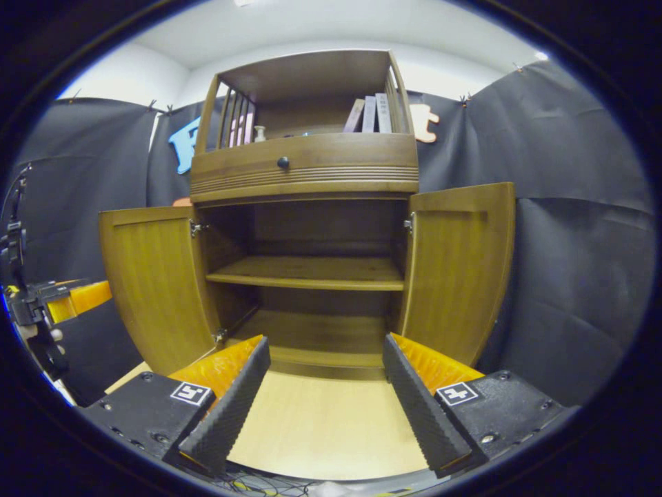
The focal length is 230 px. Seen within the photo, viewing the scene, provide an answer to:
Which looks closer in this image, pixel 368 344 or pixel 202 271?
pixel 202 271

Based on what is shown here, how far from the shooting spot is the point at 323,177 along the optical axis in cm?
43.9

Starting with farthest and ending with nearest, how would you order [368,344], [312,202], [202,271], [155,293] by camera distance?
[312,202]
[368,344]
[202,271]
[155,293]

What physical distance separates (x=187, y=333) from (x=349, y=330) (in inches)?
21.57

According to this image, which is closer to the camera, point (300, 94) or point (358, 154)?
point (358, 154)

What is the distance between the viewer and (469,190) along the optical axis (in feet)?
0.71

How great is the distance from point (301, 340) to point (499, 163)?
1208mm

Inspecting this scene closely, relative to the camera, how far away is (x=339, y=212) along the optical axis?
32.60 inches

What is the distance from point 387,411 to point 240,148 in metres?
0.85

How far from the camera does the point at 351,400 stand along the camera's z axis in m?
0.48

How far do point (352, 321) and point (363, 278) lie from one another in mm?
383

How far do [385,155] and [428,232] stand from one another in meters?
0.21

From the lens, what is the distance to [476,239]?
0.712 feet

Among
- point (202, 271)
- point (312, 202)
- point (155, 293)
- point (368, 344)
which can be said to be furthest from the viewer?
point (312, 202)

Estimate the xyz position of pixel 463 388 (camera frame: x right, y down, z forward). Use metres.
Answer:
(0.057, 0.068, 0.063)

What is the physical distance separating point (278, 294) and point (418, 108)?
4.210 feet

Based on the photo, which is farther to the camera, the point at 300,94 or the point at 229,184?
the point at 300,94

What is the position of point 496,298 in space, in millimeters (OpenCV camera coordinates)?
(172, 57, 176)

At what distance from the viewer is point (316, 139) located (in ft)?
1.40

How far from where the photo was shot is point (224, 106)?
536 millimetres

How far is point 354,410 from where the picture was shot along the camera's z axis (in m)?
0.44

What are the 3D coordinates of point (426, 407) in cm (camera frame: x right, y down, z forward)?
(4.1, 7.5, 6.2)

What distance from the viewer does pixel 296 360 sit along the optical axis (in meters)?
0.56
